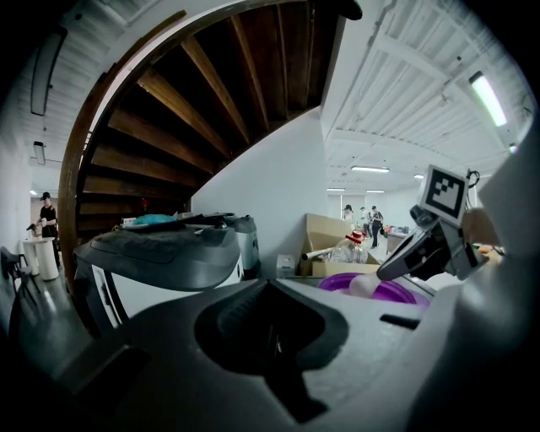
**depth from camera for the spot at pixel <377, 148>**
215 cm

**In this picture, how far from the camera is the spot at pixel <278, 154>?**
137 cm

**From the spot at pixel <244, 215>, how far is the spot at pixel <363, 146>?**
288 cm

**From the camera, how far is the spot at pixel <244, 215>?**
146 cm

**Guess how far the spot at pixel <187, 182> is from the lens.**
127 cm

